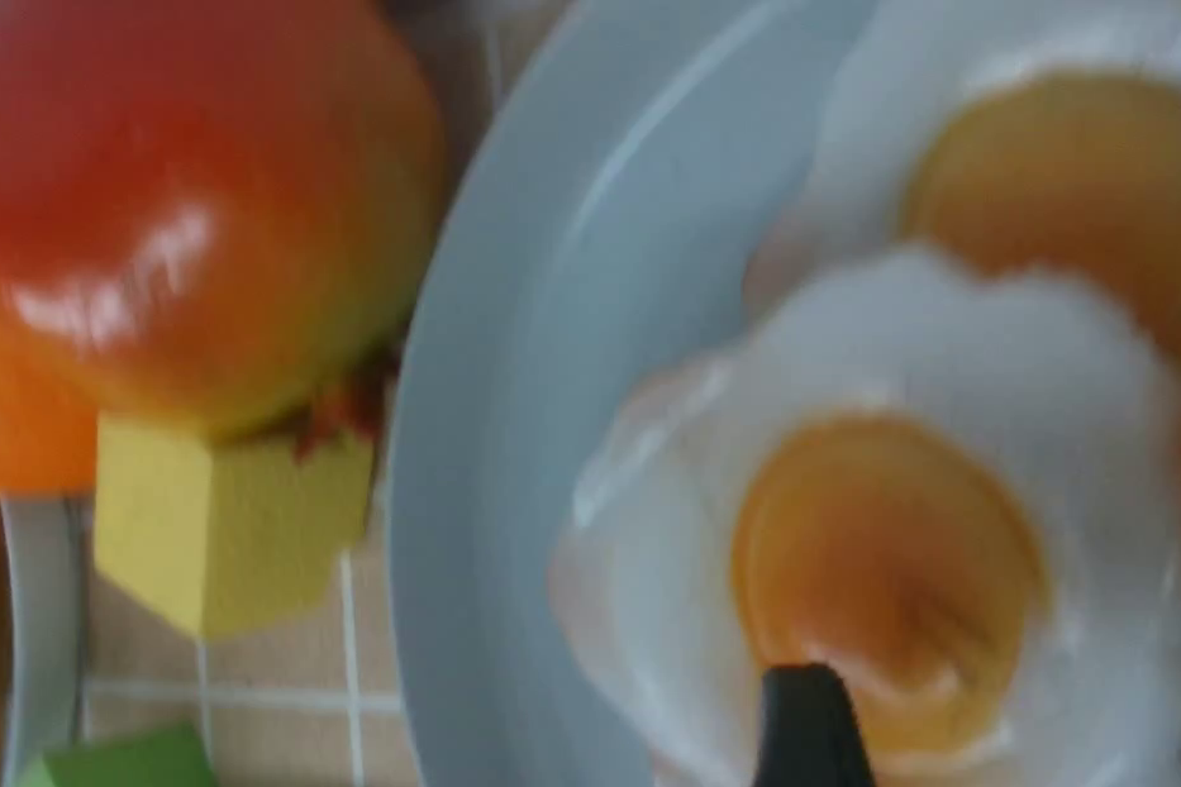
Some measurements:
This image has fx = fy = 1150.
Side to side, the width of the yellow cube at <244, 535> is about 4.7 centimetres.
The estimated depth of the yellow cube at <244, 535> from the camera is 20.4 centimetres.
